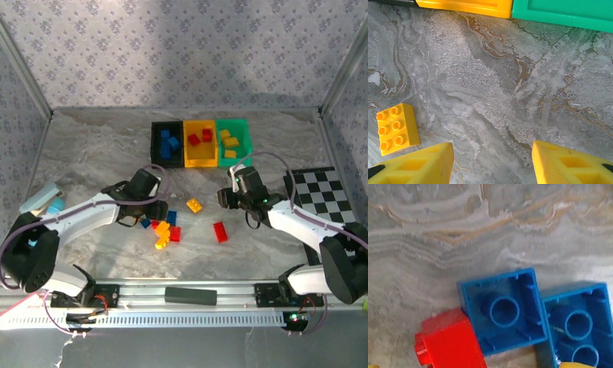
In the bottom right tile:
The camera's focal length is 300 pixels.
1. How far does the grey marbled worktop at column 369, row 200 lie from the point of view of this shot? Measure in m. Just the number.
0.132
2. camera to the surface at column 425, row 232 distance pls
Measure in m. Just the number.
0.139
3. What is the distance between the camera and the surface at column 406, row 306? Measure in m. Just the number.
0.138
4. How far away does the surface at column 449, row 213 sit from the point where this was shot? Measure in m. Just the number.
0.141
5. what is distance between the grey marbled worktop at column 369, row 200 and the surface at column 446, row 328
Measure in m. Just the number.
0.071
